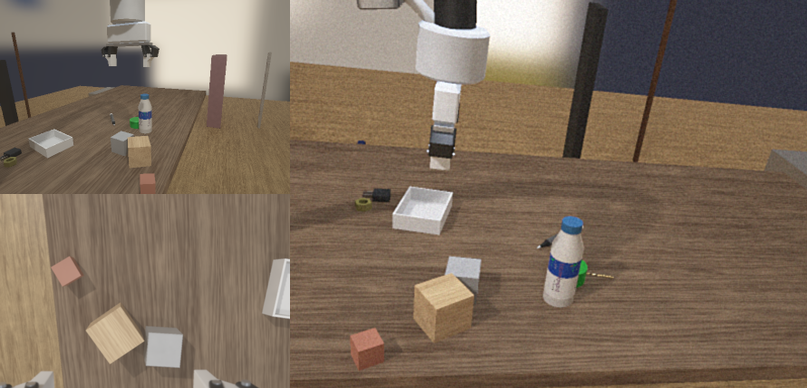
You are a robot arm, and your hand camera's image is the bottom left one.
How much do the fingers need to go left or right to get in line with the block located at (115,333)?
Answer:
1.1 centimetres left.
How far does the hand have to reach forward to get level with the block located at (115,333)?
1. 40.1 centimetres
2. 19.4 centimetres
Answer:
2.
